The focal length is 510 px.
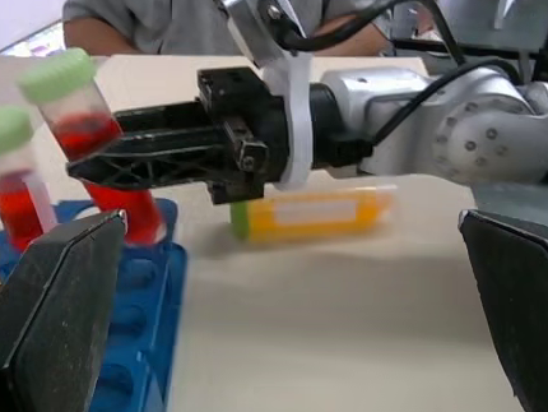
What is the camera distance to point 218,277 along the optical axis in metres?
0.318

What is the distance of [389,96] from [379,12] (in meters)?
0.047

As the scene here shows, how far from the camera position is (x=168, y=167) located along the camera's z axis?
0.243 m

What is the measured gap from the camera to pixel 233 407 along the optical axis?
9.66 inches

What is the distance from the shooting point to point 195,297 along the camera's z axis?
305 mm

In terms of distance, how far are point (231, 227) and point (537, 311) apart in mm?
288

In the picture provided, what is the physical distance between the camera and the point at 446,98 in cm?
26.9

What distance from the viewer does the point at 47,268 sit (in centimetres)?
7.1

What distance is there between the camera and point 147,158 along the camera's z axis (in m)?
0.236

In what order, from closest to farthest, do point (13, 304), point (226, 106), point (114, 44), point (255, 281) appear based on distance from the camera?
point (13, 304)
point (226, 106)
point (255, 281)
point (114, 44)

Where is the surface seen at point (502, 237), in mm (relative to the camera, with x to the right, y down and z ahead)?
(40, 6, 89)

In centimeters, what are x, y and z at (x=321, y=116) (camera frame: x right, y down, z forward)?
(2.5, -4.7, 26.7)

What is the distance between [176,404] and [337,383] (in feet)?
0.265

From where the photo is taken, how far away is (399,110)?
0.266 meters

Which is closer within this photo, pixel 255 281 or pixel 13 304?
pixel 13 304

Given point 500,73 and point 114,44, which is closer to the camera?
point 500,73

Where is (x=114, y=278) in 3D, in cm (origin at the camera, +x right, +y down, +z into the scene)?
(-3.0, 1.4, 9.5)

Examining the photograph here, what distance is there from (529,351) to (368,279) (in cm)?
23.5

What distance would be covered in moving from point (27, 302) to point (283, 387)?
20.8 centimetres

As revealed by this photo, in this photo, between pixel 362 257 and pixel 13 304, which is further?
pixel 362 257

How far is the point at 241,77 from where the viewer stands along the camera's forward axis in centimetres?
26.6

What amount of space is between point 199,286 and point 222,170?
0.093 meters

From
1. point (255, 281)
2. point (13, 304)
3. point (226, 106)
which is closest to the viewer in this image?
point (13, 304)
